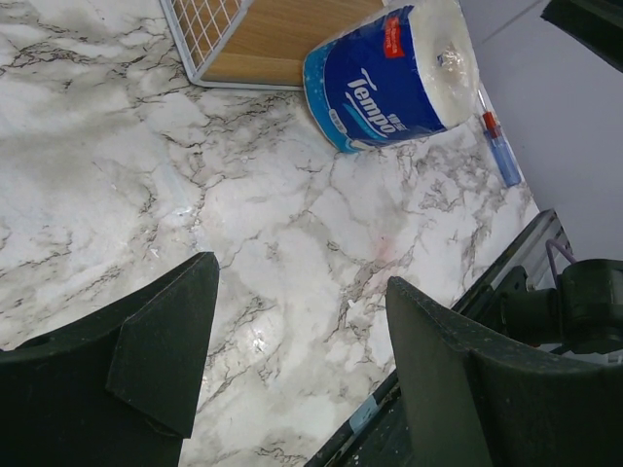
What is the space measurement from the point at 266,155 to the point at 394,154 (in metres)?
0.174

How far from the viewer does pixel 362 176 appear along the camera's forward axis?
0.378 metres

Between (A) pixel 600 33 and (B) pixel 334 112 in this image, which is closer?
(A) pixel 600 33

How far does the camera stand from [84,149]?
224mm

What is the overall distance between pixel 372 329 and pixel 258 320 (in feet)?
0.374

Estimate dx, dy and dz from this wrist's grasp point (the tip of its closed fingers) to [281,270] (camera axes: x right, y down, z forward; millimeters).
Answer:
(-18, 6, 140)

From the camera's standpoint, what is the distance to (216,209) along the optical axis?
0.881 ft

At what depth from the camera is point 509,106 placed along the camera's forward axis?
0.641m

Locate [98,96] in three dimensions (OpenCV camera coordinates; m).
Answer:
(-0.135, -0.089, 0.237)

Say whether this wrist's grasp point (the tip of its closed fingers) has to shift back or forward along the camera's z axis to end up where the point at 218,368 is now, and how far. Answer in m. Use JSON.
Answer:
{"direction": "forward", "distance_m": 0.091}

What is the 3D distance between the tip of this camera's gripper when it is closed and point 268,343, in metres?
0.132

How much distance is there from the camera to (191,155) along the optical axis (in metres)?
0.267

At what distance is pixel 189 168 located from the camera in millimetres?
263

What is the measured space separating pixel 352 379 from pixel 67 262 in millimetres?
218

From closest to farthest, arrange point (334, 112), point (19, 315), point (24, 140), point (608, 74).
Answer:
1. point (19, 315)
2. point (24, 140)
3. point (334, 112)
4. point (608, 74)

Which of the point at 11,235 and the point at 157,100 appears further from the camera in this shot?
the point at 157,100

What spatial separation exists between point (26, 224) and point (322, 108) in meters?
0.231

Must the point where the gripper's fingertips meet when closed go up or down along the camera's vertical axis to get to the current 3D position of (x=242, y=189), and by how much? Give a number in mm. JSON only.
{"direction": "up", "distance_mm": 55}

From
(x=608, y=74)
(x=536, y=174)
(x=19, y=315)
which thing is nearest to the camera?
(x=19, y=315)

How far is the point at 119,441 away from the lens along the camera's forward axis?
75 mm

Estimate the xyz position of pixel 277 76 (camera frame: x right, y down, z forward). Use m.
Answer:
(-0.031, -0.137, 0.323)

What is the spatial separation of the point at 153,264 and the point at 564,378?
0.227 m

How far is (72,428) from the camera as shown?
0.201ft

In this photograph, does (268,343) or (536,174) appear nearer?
(268,343)

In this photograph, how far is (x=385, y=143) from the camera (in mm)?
334

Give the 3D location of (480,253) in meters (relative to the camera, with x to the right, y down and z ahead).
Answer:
(0.213, 0.020, 0.487)

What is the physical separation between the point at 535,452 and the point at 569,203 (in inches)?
28.10
